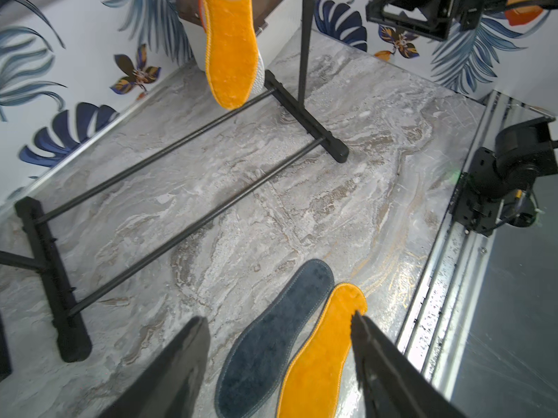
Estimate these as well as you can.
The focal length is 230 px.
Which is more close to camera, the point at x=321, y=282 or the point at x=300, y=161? point at x=321, y=282
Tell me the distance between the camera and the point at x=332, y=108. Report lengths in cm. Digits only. 58.0
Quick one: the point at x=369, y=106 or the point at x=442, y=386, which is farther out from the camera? point at x=369, y=106
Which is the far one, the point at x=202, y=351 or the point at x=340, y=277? point at x=340, y=277
